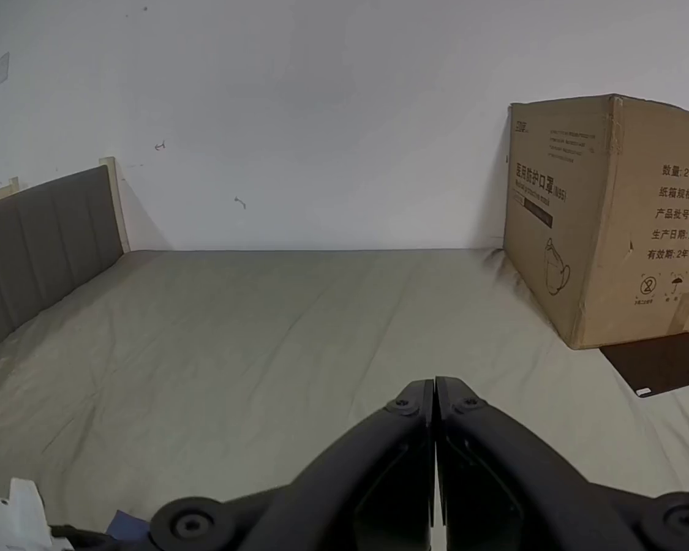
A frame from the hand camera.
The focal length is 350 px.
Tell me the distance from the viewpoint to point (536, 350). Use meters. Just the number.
0.599
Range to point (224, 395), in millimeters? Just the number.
584
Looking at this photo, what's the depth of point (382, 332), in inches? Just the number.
28.5
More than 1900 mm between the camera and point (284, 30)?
no
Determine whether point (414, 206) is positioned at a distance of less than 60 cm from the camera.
no
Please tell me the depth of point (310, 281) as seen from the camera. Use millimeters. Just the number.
977
